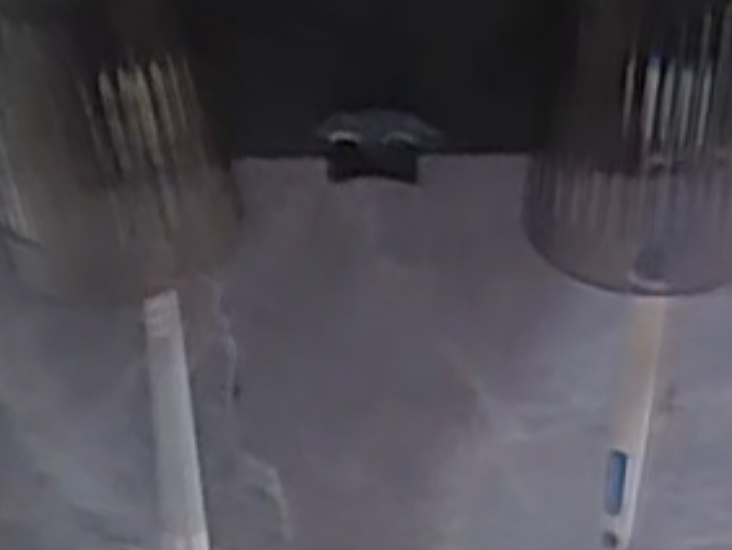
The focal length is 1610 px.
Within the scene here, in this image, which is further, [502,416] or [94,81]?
[502,416]

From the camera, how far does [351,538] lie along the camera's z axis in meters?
0.681

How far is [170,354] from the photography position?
0.494 metres

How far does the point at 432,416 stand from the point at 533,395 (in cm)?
4.1

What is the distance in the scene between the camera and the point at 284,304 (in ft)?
1.981

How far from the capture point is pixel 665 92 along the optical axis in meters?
0.460

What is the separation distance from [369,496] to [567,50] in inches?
10.42

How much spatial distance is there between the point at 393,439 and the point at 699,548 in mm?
151

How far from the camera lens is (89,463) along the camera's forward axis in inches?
25.63

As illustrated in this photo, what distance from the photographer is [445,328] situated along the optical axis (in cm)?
61.3

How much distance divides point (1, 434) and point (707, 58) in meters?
0.339

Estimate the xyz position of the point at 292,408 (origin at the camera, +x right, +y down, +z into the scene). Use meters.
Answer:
(-0.029, 0.053, 0.635)

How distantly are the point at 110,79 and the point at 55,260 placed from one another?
0.232 feet

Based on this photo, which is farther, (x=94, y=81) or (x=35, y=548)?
(x=35, y=548)

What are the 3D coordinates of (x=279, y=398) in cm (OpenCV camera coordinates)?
(-3.4, 4.8, 63.2)

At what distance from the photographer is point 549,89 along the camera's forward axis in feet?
1.604

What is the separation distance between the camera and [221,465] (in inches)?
25.85

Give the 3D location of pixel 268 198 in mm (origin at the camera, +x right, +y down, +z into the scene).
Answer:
(-35, -27, 573)

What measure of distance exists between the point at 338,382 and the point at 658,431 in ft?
0.435

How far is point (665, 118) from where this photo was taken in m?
0.475
